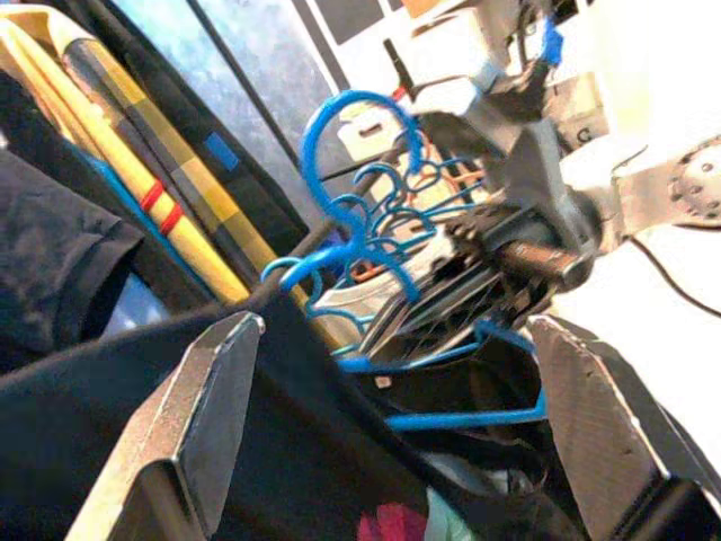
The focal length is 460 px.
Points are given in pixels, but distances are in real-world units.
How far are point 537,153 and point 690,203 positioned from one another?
10.6cm

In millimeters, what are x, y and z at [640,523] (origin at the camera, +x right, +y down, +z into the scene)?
(42, 39, 70)

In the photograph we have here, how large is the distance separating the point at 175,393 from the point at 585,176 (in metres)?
0.26

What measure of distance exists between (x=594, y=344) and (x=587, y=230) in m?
0.19

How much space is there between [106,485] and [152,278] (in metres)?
0.40

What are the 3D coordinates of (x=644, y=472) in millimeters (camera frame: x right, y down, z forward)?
(41, 30, 66)

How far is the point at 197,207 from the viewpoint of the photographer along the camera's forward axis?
50.6 cm

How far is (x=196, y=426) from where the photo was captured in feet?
0.23

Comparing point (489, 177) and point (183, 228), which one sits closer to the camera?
point (489, 177)

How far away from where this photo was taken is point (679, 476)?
6.2 cm

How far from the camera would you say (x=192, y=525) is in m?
0.07

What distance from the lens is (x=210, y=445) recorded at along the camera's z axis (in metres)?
0.08

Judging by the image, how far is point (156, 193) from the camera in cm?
48.3

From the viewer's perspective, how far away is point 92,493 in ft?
0.20

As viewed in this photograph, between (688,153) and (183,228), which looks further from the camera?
(183,228)

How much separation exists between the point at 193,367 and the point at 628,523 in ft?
0.25

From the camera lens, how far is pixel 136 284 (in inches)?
16.30

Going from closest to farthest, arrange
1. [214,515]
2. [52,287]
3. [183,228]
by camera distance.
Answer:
[214,515] → [52,287] → [183,228]

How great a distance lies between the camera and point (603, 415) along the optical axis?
77 millimetres

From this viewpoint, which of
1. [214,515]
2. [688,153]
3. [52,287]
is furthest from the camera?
[52,287]

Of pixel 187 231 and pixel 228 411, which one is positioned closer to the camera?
pixel 228 411

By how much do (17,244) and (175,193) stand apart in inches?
7.16

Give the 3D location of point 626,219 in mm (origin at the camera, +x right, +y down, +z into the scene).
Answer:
(154, -28, 267)
